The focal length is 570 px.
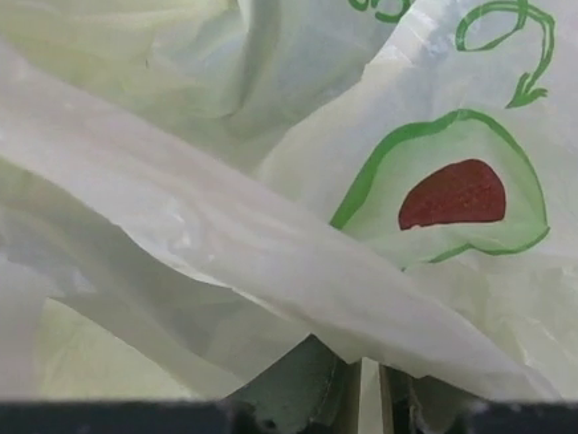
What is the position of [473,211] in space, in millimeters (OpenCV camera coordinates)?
(44, -1, 130)

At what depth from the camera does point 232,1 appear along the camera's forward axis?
6.60 inches

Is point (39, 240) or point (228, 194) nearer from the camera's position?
point (228, 194)

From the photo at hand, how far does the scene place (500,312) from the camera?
0.126m

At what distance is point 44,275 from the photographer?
6.01 inches

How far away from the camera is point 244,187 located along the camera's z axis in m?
0.100

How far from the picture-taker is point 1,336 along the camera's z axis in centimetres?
15.3

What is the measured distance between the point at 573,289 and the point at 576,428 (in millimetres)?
107

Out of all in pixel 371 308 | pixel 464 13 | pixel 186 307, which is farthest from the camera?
pixel 186 307

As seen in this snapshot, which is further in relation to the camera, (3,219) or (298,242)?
(3,219)

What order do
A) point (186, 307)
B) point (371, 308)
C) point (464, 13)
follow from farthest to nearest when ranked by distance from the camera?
point (186, 307), point (464, 13), point (371, 308)

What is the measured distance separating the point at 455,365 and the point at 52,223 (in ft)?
0.355

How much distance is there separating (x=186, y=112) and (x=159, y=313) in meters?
0.059

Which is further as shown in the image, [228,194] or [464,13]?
[464,13]

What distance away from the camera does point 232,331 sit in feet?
0.525

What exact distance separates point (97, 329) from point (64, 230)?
27 mm

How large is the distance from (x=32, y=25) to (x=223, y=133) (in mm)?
60

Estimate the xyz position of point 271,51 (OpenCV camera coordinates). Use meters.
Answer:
(-0.004, -0.048, 0.169)

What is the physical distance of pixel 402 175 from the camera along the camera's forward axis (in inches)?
5.41

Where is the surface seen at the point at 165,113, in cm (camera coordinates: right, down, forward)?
(-3.6, -3.0, 17.7)

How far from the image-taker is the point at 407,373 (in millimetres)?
88

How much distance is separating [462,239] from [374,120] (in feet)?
0.120

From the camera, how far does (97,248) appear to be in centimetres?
15.6
